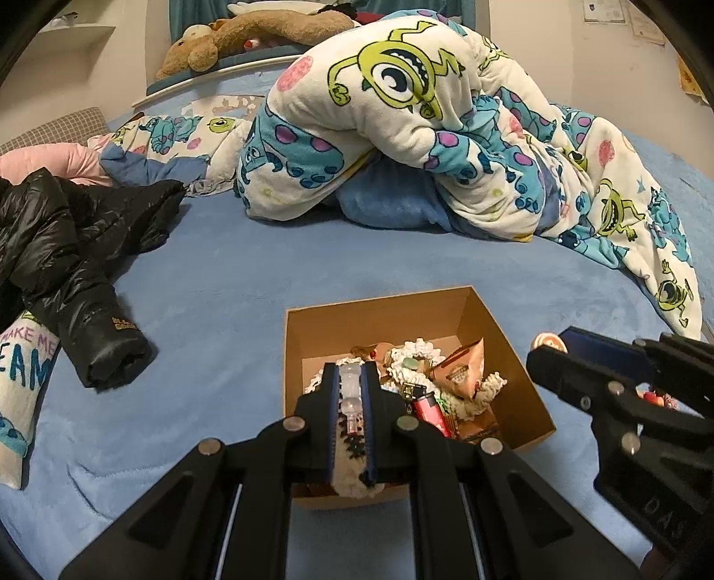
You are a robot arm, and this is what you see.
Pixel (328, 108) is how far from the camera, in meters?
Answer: Around 0.339 m.
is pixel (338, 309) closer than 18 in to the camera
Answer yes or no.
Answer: Yes.
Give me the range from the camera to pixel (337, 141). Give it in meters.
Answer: Around 0.413 m.
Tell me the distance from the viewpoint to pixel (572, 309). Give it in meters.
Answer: Around 0.342 m.
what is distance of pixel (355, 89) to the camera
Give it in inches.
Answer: Around 12.1 in.
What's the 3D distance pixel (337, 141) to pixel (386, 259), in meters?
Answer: Around 0.224 m.
